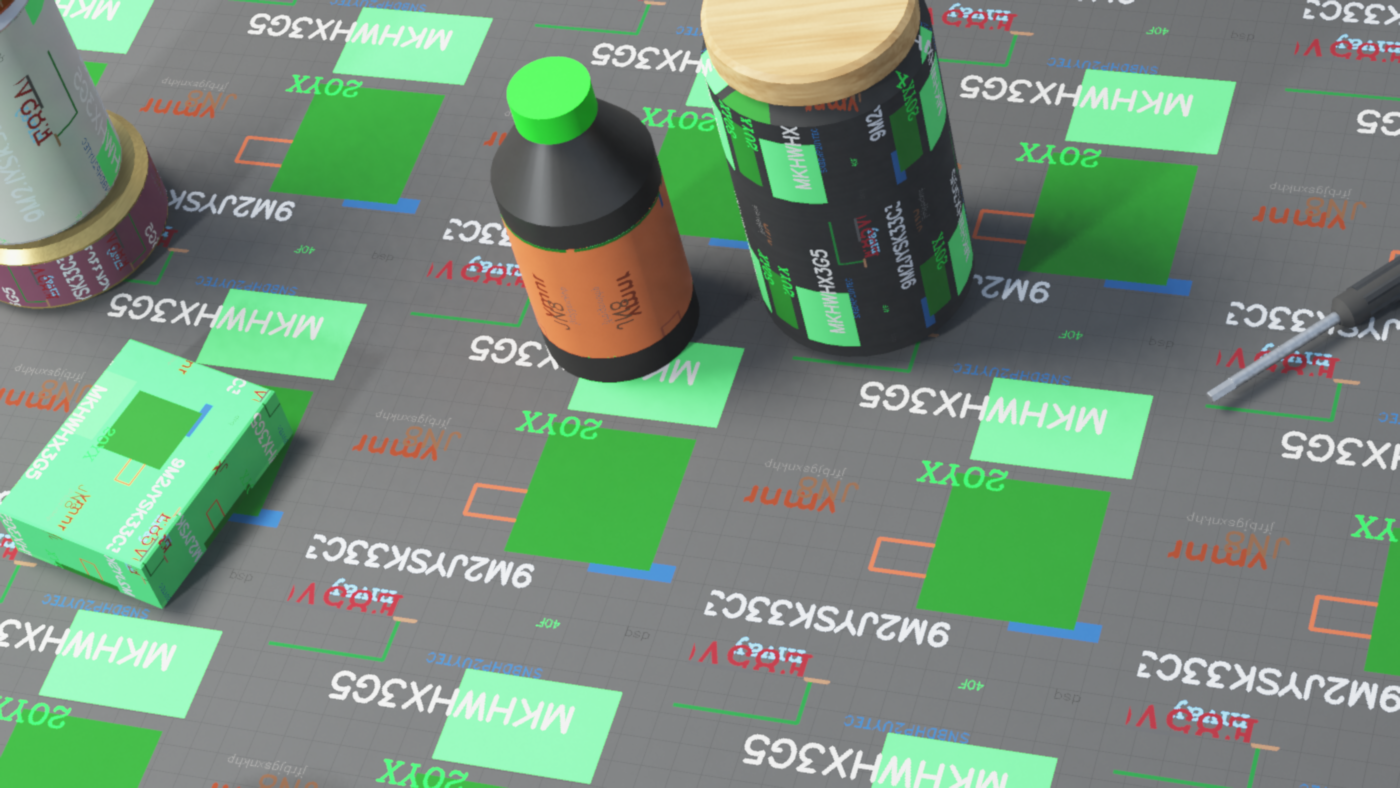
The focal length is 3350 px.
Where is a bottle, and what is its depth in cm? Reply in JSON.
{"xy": [592, 227], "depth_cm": 119.1}
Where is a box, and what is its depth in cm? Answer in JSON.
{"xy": [145, 472], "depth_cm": 123.7}
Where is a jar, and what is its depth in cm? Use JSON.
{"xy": [841, 167], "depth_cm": 115.6}
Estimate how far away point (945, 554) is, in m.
1.181
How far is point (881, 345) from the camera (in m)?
1.231
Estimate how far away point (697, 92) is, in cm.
134.4
